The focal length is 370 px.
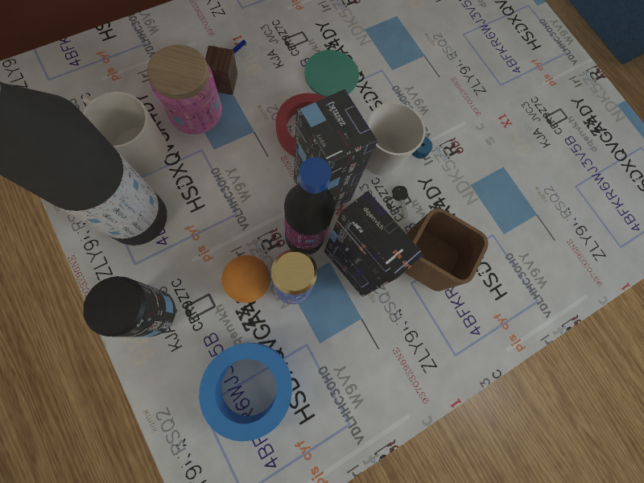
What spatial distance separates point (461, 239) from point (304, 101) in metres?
0.329

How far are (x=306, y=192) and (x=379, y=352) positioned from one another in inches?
11.35

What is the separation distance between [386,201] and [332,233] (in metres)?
0.171

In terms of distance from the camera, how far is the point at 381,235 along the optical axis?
385mm

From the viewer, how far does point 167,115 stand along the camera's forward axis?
22.07 inches

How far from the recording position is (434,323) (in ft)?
1.825

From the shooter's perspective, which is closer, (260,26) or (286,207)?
(286,207)

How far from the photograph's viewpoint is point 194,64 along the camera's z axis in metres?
0.512

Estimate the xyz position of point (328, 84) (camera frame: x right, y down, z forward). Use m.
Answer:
(0.010, -0.270, 0.638)

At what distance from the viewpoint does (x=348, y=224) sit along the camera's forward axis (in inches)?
15.57

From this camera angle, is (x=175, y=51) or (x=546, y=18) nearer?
(x=175, y=51)

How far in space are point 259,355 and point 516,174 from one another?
51.0 cm

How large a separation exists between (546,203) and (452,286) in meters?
0.257

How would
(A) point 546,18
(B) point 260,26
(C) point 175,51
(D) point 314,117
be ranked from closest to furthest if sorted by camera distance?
(D) point 314,117 → (C) point 175,51 → (B) point 260,26 → (A) point 546,18

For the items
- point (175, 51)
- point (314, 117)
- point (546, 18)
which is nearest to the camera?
point (314, 117)

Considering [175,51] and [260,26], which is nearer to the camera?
[175,51]

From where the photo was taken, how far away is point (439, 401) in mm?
529

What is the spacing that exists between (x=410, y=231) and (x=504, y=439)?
121.8 centimetres

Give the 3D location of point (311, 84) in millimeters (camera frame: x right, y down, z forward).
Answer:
(-19, -269, 636)

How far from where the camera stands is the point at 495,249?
59.4 cm

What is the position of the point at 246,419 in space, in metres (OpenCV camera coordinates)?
(-0.098, 0.231, 0.483)

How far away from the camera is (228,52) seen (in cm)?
57.8

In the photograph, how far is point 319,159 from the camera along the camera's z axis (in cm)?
35.3
